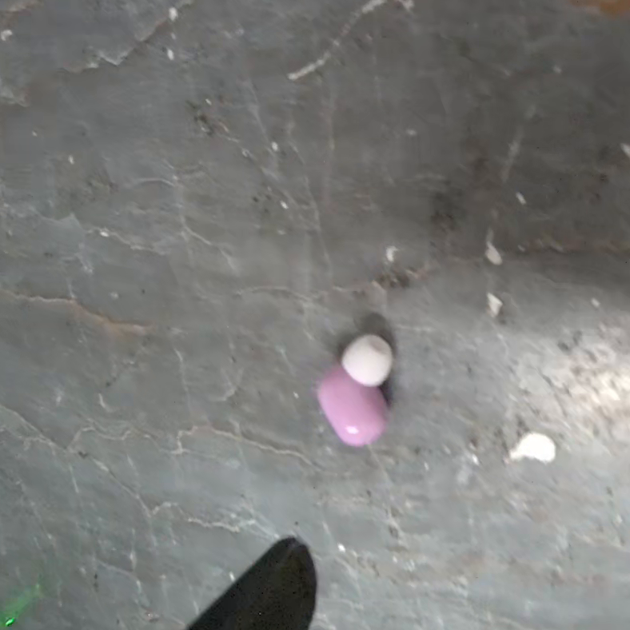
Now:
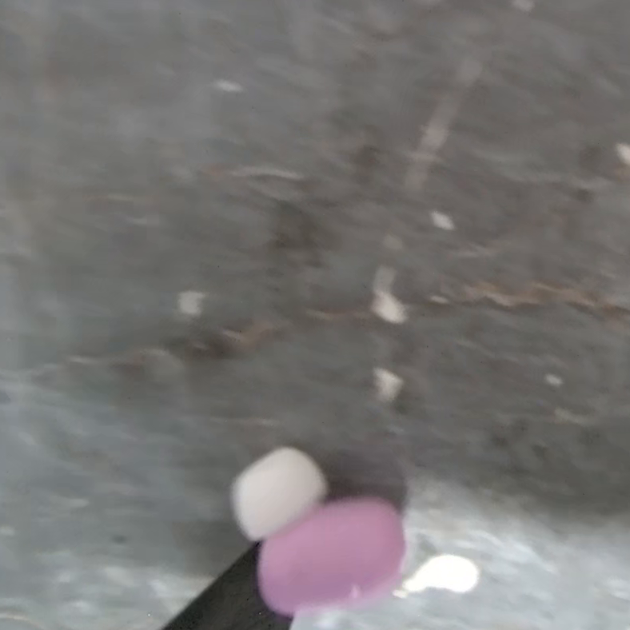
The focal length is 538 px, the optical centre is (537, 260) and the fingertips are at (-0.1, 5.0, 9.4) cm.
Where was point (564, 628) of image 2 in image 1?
[621, 504]
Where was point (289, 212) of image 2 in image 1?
[440, 198]
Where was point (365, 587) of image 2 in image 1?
[485, 453]
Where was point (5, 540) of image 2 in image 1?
[294, 401]
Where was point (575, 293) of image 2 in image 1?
[604, 241]
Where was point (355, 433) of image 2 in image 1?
[477, 338]
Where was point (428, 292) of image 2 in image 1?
[515, 243]
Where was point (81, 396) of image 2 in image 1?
[336, 311]
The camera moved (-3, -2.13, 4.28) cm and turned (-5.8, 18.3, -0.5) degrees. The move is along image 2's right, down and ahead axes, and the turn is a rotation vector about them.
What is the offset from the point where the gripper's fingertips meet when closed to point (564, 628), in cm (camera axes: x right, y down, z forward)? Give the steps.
Same point in image 1: (621, 504)
Lens distortion: small
Without the rotation = (621, 504) rotated by (5.8, -18.3, 0.5) degrees = (446, 441)
Parallax in y = 441 − 628 = -187 px
Pixels from centre = 441 − 260 = 181 px
Depth = (focal length × move down − pixels from centre × move ahead) / parallax = (538 × (-2.13) − 181 × 4.28) / (-187) = (-1145.94 − 774.68) / (-187) = -1920.62 / (-187) = 10.3 cm
Right of the camera ≈ 0.5 cm
Down from the camera ≈ 6.6 cm
Offset = (right, down, depth) − fingertips = (0.5, 6.6, 10.3) − (-0.1, 5.0, 9.4) = (0.6, 1.6, 0.9) cm
Between the fingers? maybe
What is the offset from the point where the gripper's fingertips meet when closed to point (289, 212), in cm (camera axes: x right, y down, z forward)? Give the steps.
Same point in image 1: (440, 198)
Lens distortion: small
Without the rotation = (440, 198) rotated by (5.8, -18.3, 0.5) degrees = (242, 129)
Parallax in y = 129 − 212 = -83 px
Pixels from centre = 129 − 260 = -131 px
Depth = (focal length × move down − pixels from centre × move ahead) / parallax = (538 × (-2.13) − (-131) × 4.28) / (-83) = (-1145.94 − (-560.68)) / (-83) = -585.26 / (-83) = 7.1 cm
Right of the camera = (x − centre x) × depth / focal length = (289 − 537) × 7.1 / 538 = -3.3 cm
Down from the camera = (y − centre y) × depth / focal length = (212 − 260) × 7.1 / 538 = -0.6 cm
Offset = (right, down, depth) − fingertips = (-3.3, -0.6, 7.1) − (-0.1, 5.0, 9.4) = (-3.2, -5.6, -2.3) cm
Between the fingers? no
